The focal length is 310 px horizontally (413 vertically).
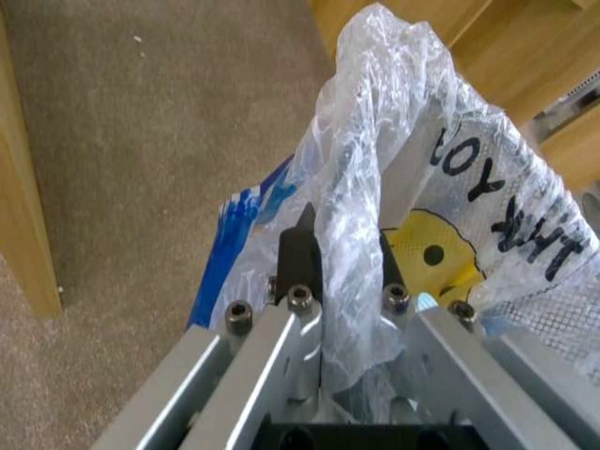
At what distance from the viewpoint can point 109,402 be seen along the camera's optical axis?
1.222 ft

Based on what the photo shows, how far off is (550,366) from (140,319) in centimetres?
44.8

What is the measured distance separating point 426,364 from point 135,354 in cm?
41.7

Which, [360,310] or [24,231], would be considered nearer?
[360,310]

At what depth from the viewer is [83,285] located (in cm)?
39.5

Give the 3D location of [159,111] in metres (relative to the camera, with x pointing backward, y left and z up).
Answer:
(-0.535, 0.243, 0.146)

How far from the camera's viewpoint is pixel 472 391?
65 millimetres

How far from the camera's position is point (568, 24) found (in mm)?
845

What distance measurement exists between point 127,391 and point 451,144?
1.369ft

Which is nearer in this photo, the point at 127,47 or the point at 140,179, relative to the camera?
the point at 140,179

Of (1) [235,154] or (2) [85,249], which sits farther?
(1) [235,154]

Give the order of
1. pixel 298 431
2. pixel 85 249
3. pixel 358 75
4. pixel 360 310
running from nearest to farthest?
pixel 298 431, pixel 360 310, pixel 358 75, pixel 85 249

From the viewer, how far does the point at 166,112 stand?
21.30 inches

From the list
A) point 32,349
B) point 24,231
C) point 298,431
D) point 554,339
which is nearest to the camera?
point 298,431

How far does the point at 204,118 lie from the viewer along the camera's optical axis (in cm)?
57.4

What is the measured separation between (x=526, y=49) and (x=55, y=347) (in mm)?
1241

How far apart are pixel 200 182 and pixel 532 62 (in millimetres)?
1079

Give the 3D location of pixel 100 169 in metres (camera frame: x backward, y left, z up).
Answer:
(-0.455, 0.295, 0.060)

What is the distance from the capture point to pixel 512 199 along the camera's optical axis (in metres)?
0.205

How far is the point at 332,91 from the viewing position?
0.127m

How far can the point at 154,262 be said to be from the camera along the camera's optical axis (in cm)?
44.8

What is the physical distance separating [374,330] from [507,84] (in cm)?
123.0

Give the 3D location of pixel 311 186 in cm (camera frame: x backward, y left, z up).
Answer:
(-12.4, -0.5, 1.1)
